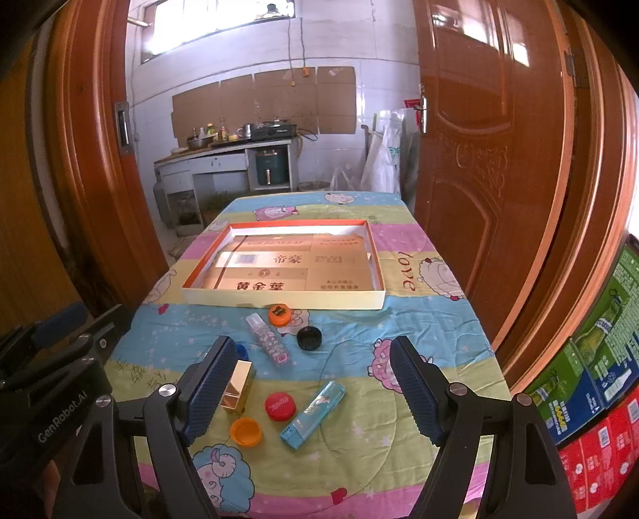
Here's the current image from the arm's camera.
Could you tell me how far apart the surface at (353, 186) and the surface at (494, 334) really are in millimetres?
around 1234 mm

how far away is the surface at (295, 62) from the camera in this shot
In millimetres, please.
around 1565 mm

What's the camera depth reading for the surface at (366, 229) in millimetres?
around 488 mm

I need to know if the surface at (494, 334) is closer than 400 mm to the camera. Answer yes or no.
no

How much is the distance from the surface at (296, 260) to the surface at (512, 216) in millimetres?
around 546 mm

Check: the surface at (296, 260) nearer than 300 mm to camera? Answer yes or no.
no

